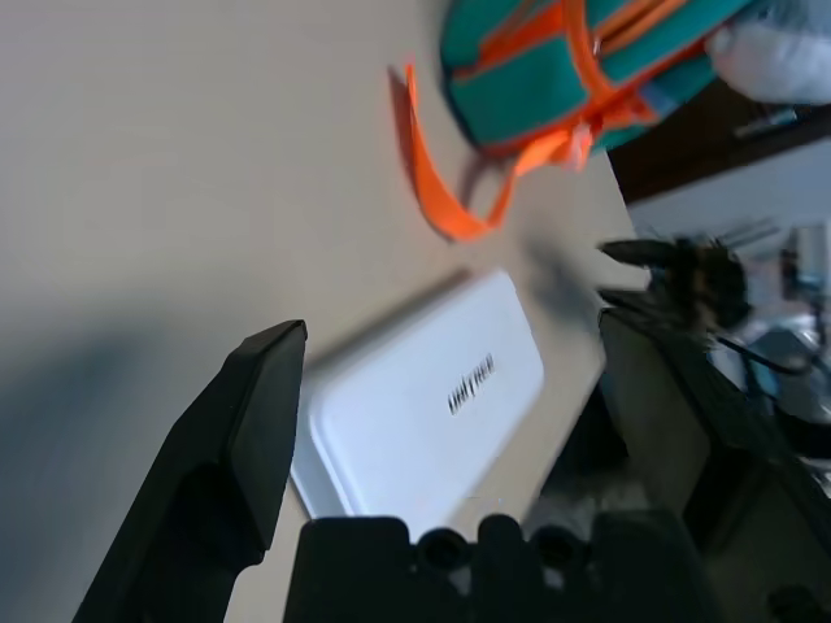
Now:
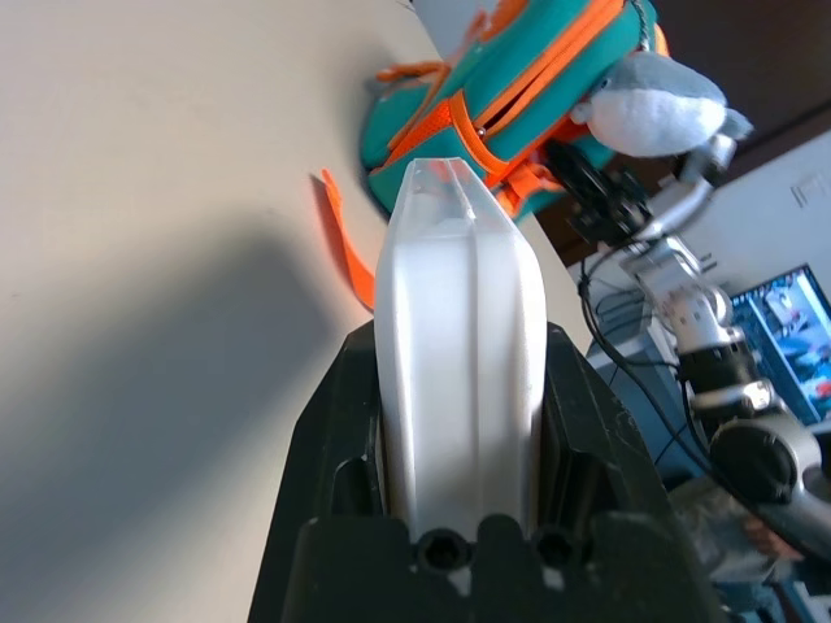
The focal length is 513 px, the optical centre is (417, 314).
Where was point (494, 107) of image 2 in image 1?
[617, 17]
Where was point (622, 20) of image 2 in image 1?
out of view
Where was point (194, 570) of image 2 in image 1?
hidden
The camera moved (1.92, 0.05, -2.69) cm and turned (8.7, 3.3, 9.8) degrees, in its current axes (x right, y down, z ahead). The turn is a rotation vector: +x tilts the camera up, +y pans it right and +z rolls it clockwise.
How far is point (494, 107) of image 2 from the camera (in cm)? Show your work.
Same point in image 1: (617, 17)
Lens distortion: small
Corrected for the turn = (617, 17) rotated by (-8.7, -3.3, -9.8) degrees = (529, 93)
Disparity in x = 529 - 494 = 35 px
Pixels from centre = 529 - 417 = 112 px
Depth = (focal length × move right - pixels from centre × move ahead) / disparity = (513 × 1.92 - 112 × (-2.69)) / 35 = (984.96 - (-301.28)) / 35 = 1286.24 / 35 = 36.7 cm
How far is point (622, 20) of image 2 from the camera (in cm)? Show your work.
Same point in image 1: out of view, so can't triangulate
Depth by eye ≈ 35.1 cm
